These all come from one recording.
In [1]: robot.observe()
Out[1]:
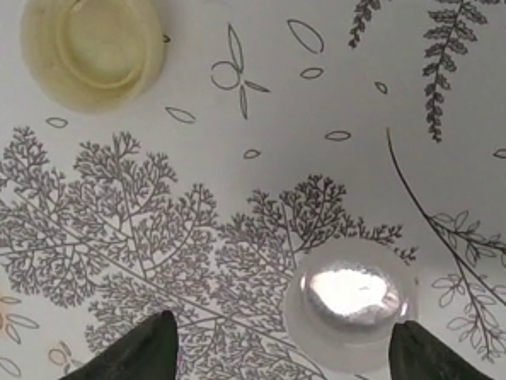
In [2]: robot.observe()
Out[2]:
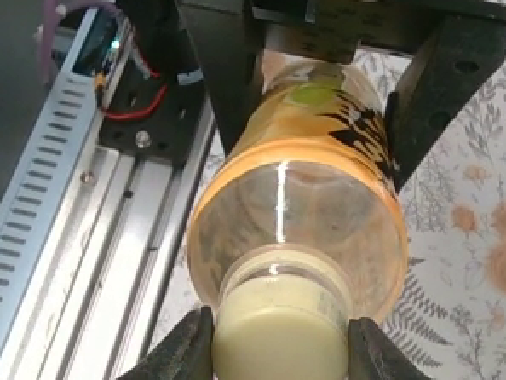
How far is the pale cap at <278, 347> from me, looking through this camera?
approximately 13.5 centimetres

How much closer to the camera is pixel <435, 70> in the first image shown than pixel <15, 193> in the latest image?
35.9 centimetres

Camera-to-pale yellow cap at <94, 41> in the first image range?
approximately 16.1 centimetres

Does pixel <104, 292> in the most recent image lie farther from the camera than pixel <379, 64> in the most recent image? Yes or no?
no

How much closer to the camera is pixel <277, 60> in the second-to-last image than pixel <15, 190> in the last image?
35.3 centimetres

